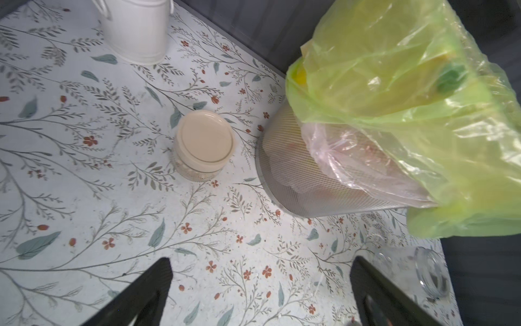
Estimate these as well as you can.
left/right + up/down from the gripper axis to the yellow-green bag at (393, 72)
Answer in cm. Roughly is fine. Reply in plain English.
The alignment correction needed for the yellow-green bag at (393, 72) in the gripper's own frame is 9 cm right and 8 cm up.
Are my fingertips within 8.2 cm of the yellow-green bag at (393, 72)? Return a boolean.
false
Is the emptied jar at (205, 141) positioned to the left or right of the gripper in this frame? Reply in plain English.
To grasp the emptied jar at (205, 141), the jaws have to slide left.
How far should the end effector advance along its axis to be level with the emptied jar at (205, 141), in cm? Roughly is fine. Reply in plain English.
Along where the gripper points, the separation between its tips and the emptied jar at (205, 141) is 16 cm.
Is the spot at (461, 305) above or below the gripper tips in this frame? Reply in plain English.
In the frame, the spot at (461, 305) is below the gripper tips.
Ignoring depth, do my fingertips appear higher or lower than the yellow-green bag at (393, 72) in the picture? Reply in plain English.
The fingertips are lower in the picture.
